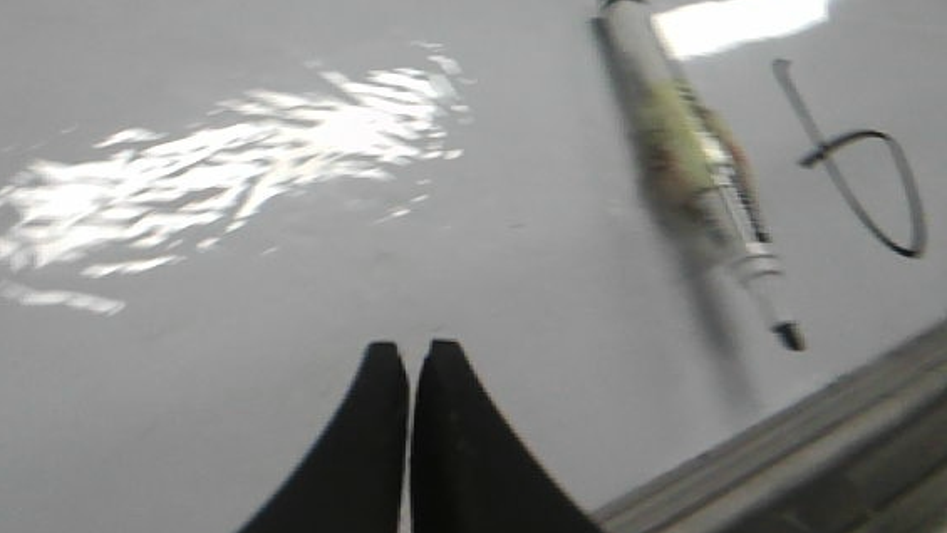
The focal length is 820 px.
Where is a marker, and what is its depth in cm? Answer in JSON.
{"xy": [696, 165], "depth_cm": 26.4}
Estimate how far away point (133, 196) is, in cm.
21.9
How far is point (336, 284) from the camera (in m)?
0.225
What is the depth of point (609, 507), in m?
0.218
